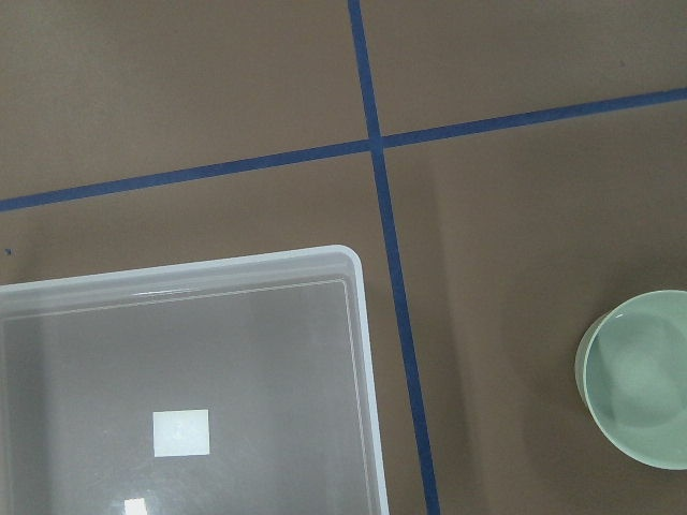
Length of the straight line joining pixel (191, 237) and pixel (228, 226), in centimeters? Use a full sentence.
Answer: A straight line from pixel (191, 237) to pixel (228, 226) would be 3.1 centimeters long.
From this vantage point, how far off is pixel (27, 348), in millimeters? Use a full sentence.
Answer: The z-distance from the camera to pixel (27, 348) is 408 millimeters.
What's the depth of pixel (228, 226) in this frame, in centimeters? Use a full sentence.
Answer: The camera sees pixel (228, 226) at a depth of 40.7 centimeters.
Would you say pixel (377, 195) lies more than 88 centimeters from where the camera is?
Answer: No.
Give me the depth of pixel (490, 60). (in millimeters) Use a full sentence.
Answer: Relative to the camera, pixel (490, 60) sits at a depth of 405 millimeters.
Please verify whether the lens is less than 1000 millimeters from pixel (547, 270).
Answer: Yes.
